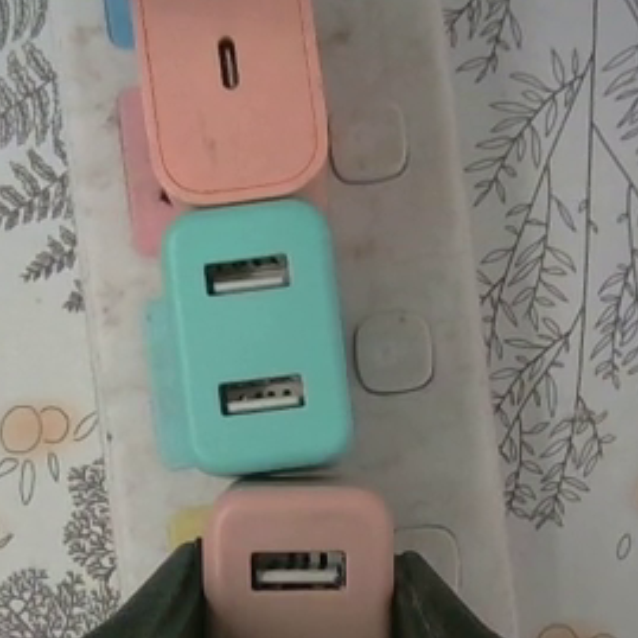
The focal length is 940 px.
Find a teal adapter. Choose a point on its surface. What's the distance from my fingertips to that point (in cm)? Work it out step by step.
Where the fingertips would meet: pixel (302, 569), depth ≈ 14.9 cm
Teal adapter: pixel (243, 333), depth ≈ 13.4 cm
Ahead = object depth - fingertip depth = 13.4 - 14.9 = -1.5 cm
Right of the fingertips ≈ -0.8 cm
Down from the fingertips ≈ -3.6 cm
Straight-line distance = √(ahead² + right² + down²) = √((-1.5)² + (-0.8)² + (-3.6)²) = 4.0 cm
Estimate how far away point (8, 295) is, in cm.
21.4
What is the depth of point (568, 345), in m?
0.213
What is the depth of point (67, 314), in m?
0.214
